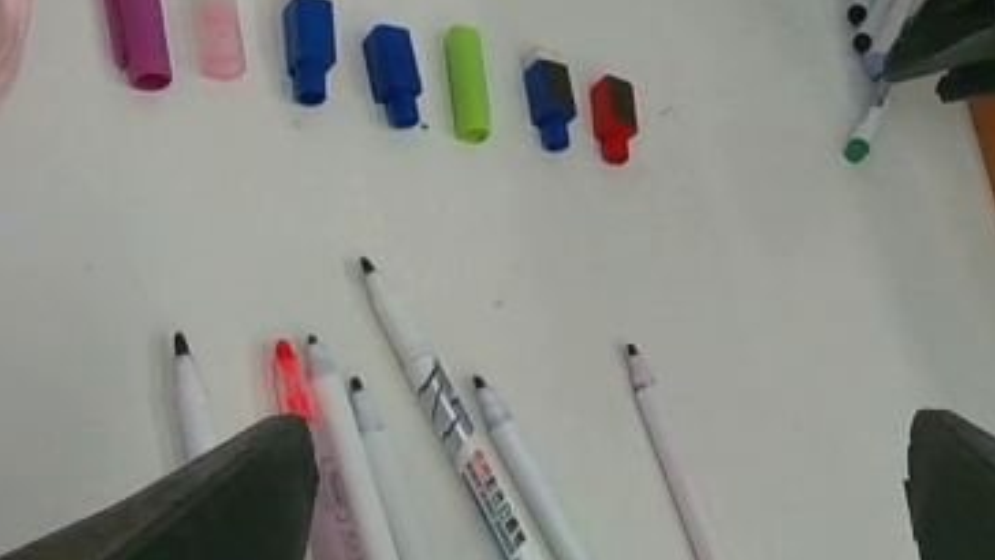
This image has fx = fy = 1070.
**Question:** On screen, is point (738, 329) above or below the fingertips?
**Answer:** above

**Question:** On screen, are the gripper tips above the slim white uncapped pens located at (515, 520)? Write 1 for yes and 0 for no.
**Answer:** 1

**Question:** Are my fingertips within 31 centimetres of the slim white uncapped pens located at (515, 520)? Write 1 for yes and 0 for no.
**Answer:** 1

